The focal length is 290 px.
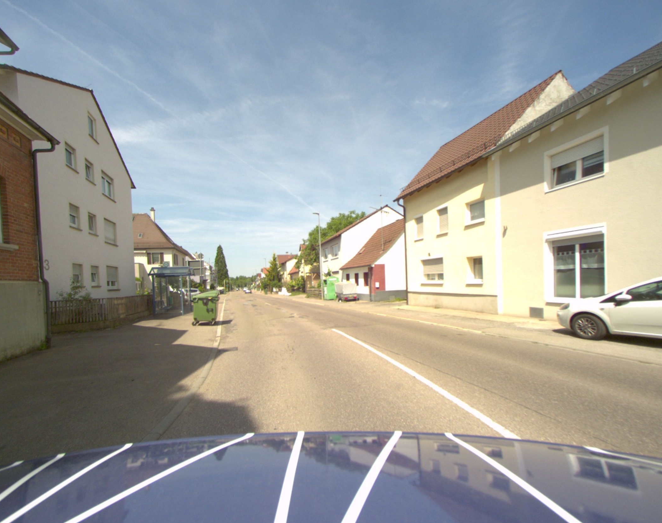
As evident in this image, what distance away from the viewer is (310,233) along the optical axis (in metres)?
40.5

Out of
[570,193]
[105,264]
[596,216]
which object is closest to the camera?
[596,216]

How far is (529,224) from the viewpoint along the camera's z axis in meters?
10.7

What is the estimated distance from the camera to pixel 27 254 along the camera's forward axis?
635 centimetres

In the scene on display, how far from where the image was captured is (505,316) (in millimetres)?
11462

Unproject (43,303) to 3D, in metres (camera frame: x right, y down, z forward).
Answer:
(-7.32, 1.06, 6.50)

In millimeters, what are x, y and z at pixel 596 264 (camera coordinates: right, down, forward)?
(7468, 142, 9067)

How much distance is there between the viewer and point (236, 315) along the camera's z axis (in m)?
16.7

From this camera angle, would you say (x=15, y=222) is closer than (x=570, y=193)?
Yes

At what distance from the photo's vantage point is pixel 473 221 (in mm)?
13441

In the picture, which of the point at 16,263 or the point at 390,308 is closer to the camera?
the point at 16,263

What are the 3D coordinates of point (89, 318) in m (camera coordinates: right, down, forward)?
(-9.17, 2.15, 9.80)

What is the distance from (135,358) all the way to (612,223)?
12.8 metres

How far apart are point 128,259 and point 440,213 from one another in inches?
748

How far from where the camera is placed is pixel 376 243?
85.1 feet

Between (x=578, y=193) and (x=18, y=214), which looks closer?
(x=18, y=214)

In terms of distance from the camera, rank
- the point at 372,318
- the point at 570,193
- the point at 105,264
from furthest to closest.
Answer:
the point at 105,264 → the point at 372,318 → the point at 570,193

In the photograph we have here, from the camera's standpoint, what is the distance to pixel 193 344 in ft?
27.2

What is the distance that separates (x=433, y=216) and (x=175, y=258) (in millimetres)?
32126

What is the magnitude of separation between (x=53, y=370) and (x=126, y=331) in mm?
5651

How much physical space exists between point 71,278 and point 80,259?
1.21m

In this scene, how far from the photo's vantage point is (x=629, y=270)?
820 centimetres

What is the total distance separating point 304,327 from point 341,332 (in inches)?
73.9
